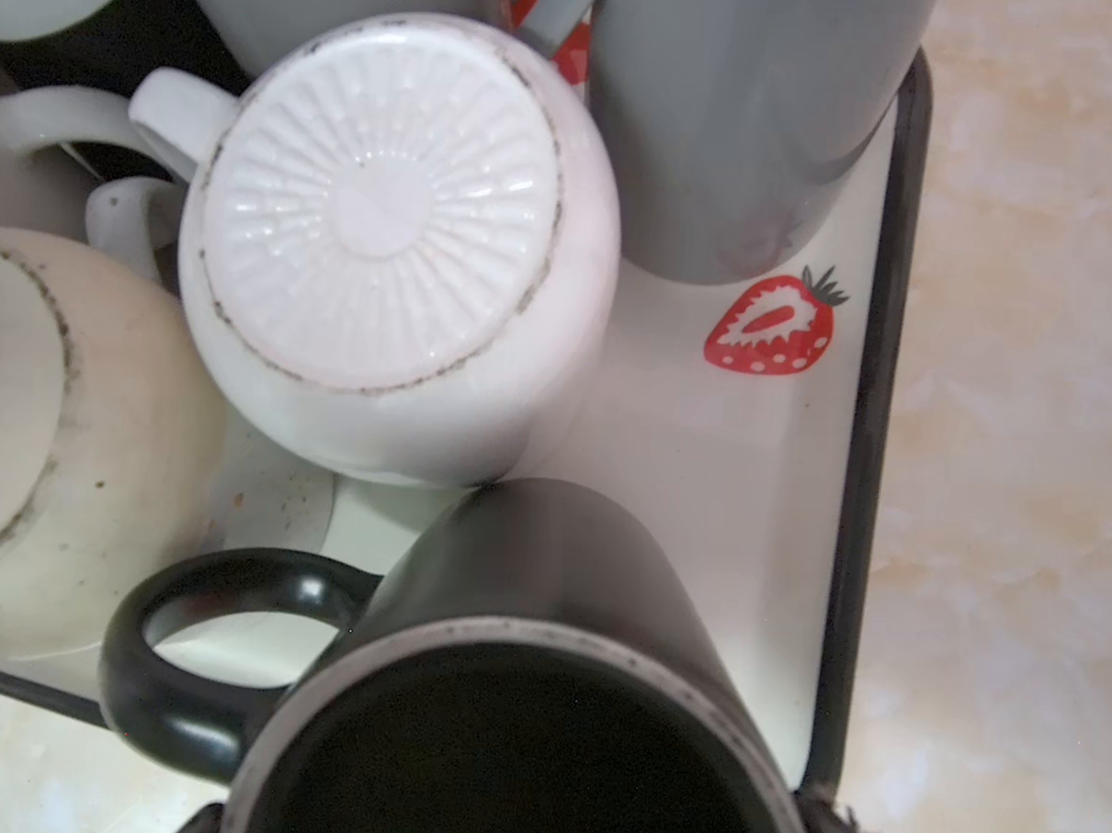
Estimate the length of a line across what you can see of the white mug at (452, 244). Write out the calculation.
Actual size ≈ 8.7 cm
Opposite edges: (186, 309), (615, 205)
Apparent size = √((615 − 186)² + (309 − 205)²) = 441 px
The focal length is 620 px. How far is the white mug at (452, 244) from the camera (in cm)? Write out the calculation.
Distance from the camera = focal length × actual size ÷ apparent size = 620 × 8.7 ÷ 441 = 12.2 cm
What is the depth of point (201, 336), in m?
0.123
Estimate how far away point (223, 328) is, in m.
0.120
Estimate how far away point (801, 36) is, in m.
0.119
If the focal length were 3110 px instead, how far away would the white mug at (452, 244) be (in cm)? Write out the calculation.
Distance from the camera = focal length × actual size ÷ apparent size = 3110 × 8.7 ÷ 441 = 61.4 cm
